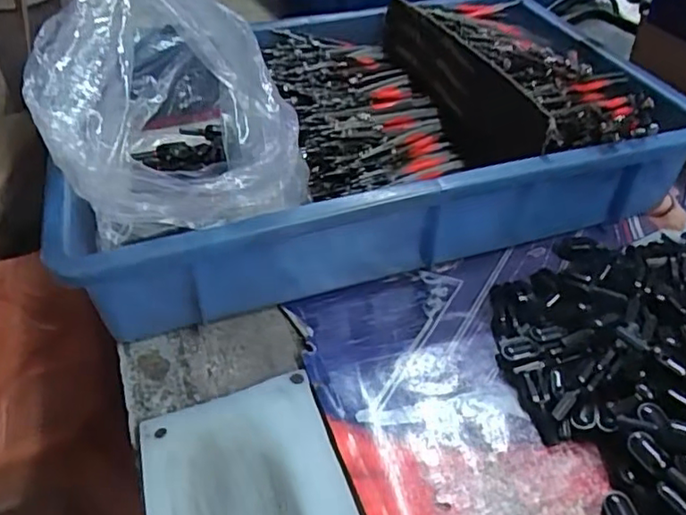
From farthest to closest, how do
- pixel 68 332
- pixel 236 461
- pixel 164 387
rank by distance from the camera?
pixel 68 332 > pixel 164 387 > pixel 236 461

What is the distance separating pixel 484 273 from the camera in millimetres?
423

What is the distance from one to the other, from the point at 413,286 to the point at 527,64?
18.0 cm

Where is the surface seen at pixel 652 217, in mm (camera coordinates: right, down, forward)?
(235, -31, 462)

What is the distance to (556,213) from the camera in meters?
0.42

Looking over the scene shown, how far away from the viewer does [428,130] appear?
1.538 feet

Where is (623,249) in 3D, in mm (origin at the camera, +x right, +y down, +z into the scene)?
(200, -6, 434)

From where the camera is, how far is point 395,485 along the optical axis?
30.6cm

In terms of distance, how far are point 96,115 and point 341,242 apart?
0.551 feet

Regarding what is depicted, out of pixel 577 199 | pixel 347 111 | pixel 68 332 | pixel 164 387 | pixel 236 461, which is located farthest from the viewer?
pixel 68 332

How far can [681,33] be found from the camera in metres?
0.46

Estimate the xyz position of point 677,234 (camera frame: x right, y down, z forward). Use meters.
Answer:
(0.248, -0.017, 0.450)

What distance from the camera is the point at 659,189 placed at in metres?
0.45

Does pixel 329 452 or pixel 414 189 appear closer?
pixel 329 452

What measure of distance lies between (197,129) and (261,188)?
223 mm

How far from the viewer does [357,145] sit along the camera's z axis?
17.02 inches

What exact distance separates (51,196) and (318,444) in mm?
203

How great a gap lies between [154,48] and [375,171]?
8.19 inches

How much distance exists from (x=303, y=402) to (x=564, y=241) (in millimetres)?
224

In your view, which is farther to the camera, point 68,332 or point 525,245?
point 68,332

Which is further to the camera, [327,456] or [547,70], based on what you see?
[547,70]

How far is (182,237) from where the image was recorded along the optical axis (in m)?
0.33

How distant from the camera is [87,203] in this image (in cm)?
34.0
